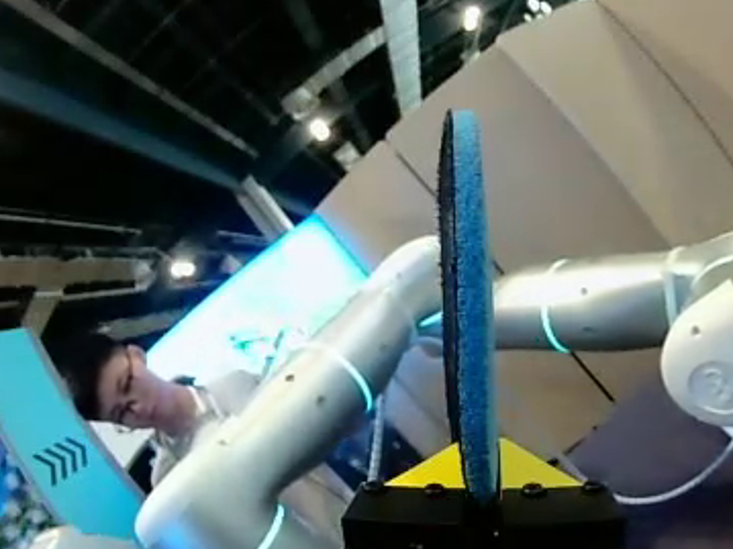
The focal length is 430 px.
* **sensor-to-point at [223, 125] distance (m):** 5.62
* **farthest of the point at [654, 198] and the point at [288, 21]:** point at [288, 21]
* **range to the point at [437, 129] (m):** 1.86
